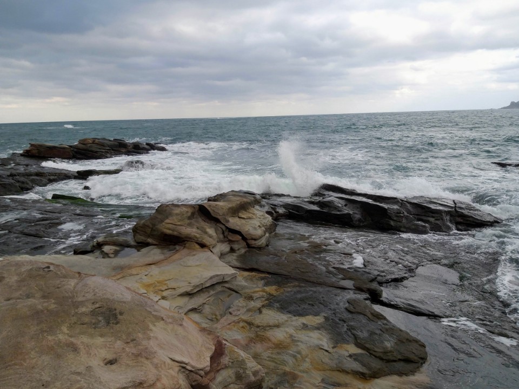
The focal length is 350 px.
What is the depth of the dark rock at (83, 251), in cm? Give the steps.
Endpoints: (72, 251), (94, 250)
Physical size ≈ 39.8 cm
Apparent size = √((94 − 72)² + (251 − 250)²) = 22 px
Distance = focal length × physical size ÷ apparent size = 350 × 39.8 ÷ 22 = 633.2 cm
